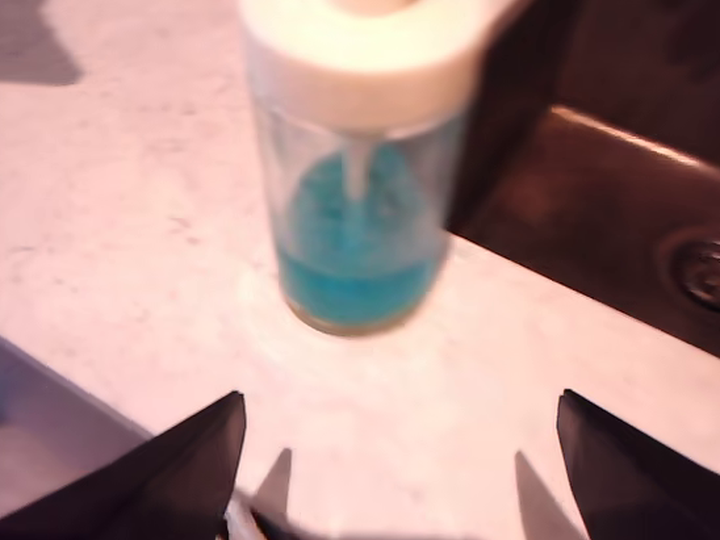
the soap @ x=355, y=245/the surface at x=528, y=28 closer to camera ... soap @ x=355, y=245
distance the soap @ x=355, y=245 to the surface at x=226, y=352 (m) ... 0.071
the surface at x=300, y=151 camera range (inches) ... 5.8
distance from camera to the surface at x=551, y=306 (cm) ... 22.8
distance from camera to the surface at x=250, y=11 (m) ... 0.132
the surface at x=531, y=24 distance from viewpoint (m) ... 0.412
